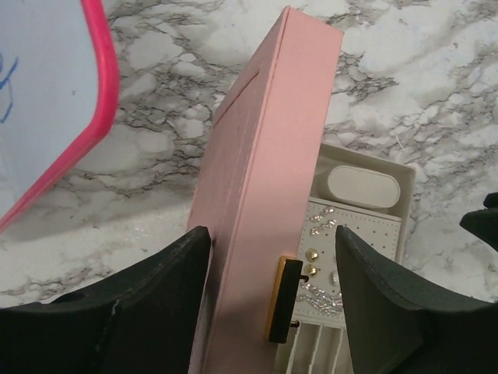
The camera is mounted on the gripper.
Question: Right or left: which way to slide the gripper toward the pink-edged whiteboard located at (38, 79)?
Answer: Left.

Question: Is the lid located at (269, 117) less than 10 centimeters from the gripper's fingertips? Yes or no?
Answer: Yes.

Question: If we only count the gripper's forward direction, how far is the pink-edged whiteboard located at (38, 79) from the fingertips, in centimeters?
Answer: 5.4 centimeters.

